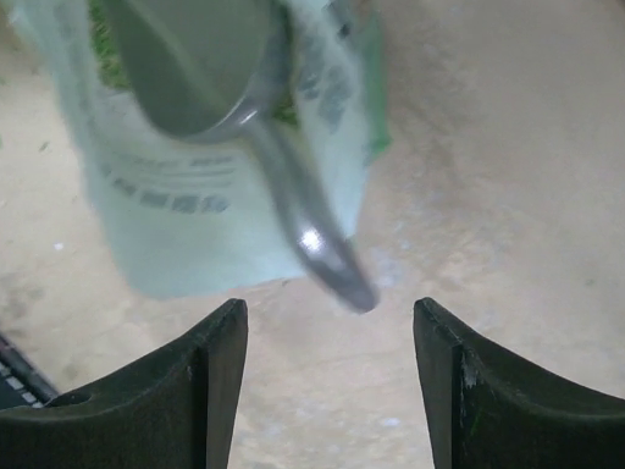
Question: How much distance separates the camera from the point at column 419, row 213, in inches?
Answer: 13.5 inches

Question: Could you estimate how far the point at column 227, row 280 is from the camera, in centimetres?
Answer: 18.6 centimetres

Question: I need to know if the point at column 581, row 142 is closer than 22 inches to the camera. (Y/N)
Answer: Y

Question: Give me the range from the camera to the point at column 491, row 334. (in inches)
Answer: 13.8 inches

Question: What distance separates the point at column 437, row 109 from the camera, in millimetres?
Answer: 331 millimetres

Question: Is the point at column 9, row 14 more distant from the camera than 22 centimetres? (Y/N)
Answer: Y

